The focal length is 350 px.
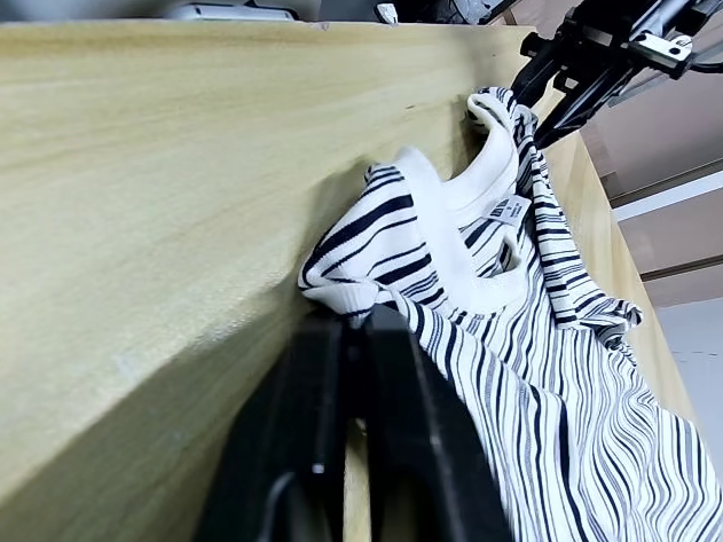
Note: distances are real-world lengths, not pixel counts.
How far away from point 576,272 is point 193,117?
22.9 cm

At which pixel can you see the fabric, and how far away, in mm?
(361, 253), 95 mm

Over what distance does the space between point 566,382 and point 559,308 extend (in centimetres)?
4.3

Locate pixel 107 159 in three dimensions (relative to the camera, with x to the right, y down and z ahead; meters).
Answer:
(-0.045, -0.019, 0.062)

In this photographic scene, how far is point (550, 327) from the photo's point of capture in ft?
0.688

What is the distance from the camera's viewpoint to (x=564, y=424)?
6.14 inches

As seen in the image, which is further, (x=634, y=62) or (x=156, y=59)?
(x=634, y=62)

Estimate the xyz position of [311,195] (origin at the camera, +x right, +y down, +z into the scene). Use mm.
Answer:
(-14, -21, 96)

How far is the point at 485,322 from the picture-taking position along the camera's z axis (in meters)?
0.147

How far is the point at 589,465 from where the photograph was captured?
16.5 centimetres

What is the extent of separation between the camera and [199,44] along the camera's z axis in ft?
0.286

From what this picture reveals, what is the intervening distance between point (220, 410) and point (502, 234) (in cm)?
15.1

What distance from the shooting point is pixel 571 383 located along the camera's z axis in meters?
0.199

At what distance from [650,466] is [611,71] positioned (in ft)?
0.841

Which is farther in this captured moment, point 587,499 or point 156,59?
point 587,499

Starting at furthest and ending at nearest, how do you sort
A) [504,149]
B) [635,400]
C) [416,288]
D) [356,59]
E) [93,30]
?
[635,400], [504,149], [356,59], [416,288], [93,30]

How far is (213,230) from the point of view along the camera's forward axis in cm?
7.2

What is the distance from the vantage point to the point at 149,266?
61 mm
